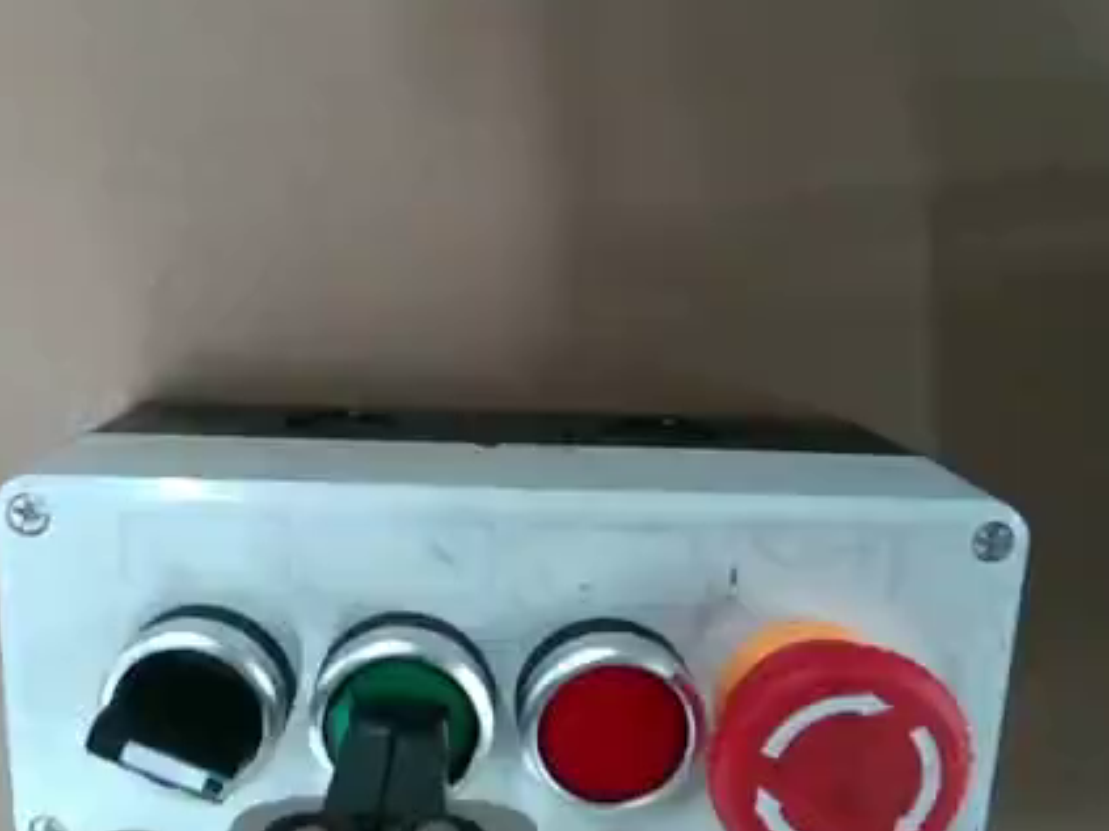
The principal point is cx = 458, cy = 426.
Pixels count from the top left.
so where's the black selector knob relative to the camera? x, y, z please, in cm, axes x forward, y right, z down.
(15.7, -4.0, 4.0)
